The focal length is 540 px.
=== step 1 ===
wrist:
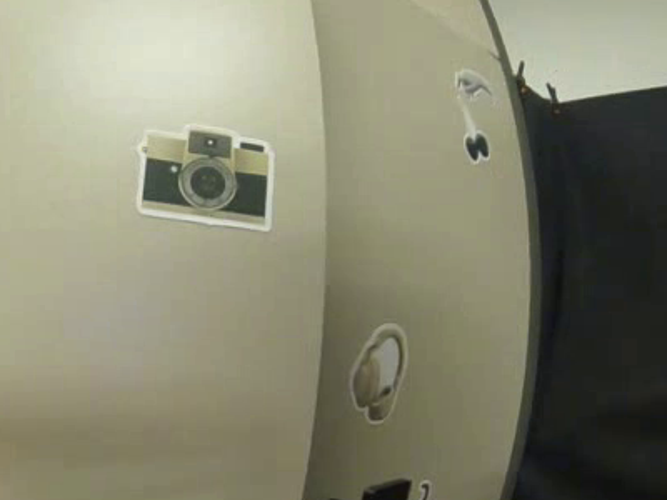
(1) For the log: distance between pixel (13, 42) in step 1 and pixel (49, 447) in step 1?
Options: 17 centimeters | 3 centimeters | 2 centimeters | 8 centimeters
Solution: 17 centimeters
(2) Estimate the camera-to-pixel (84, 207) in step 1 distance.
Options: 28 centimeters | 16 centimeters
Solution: 16 centimeters
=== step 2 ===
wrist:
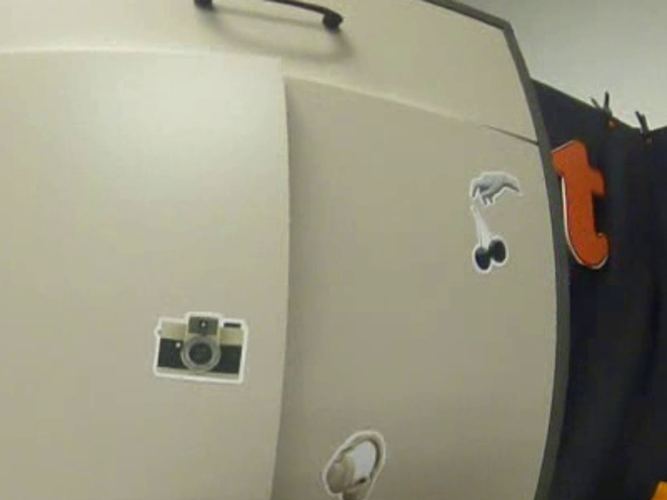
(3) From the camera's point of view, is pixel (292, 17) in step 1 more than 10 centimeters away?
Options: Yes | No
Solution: Yes
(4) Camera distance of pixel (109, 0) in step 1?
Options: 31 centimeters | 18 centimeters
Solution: 18 centimeters
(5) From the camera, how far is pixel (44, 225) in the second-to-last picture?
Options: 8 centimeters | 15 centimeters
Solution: 15 centimeters
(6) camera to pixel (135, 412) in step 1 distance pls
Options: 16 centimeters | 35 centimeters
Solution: 16 centimeters
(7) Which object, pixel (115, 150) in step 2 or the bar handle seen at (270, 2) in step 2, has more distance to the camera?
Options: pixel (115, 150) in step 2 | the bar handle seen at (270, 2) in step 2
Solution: the bar handle seen at (270, 2) in step 2
